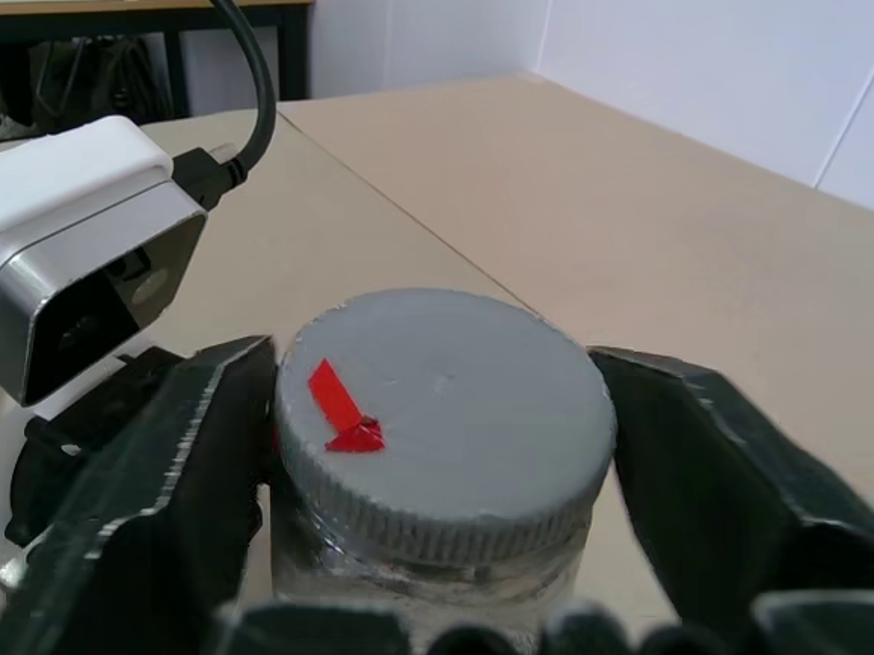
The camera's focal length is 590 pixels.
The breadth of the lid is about 4 cm.
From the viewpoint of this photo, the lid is 8 cm away.
